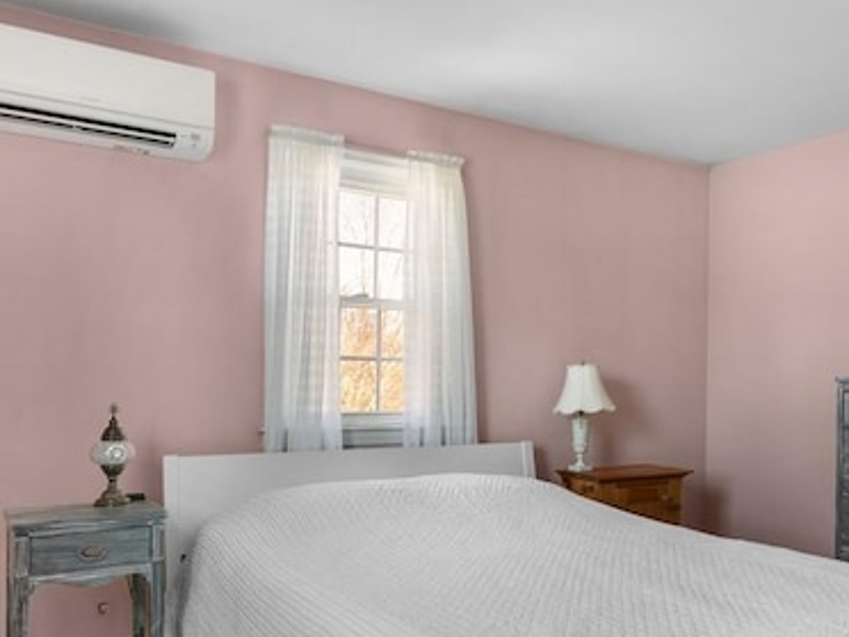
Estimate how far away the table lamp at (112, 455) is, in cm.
252.3
